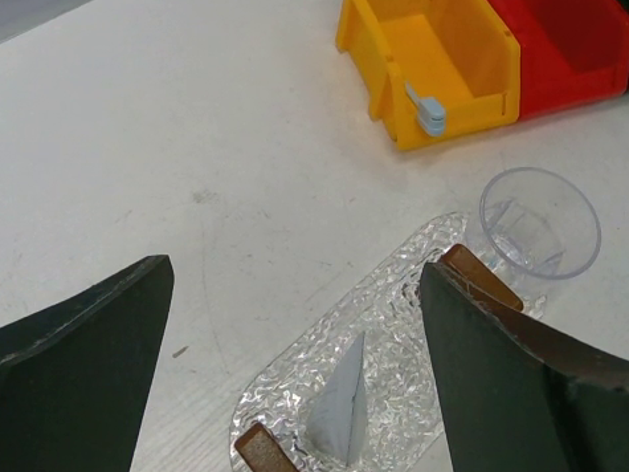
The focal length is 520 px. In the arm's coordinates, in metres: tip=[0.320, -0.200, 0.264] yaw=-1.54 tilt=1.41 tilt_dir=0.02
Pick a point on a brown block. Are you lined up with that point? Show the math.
Brown block: at (258, 450)
Spot straight below the gripper: (276, 410)
Error right in the image ~ -0.010 m
Error up in the image ~ -0.032 m
Image right, in the arm's axes = (cos(yaw), sin(yaw)) = (cos(-1.54), sin(-1.54)) = (0.031, -1.000)
Image up, in the arm's axes = (-sin(yaw), cos(yaw)) = (1.000, 0.031)
Move = error right * image right + error up * image up = -0.010 * (0.031, -1.000) + (-0.032) * (1.000, 0.031) = (-0.032, 0.009) m
Goal = tip + move = (0.320, -0.200) + (-0.032, 0.009) = (0.288, -0.191) m
Length of the move = sqrt((-0.032)**2 + 0.009**2) = 0.033 m
Lined up (within 0.02 m)? 0.033 >= 0.02, so no
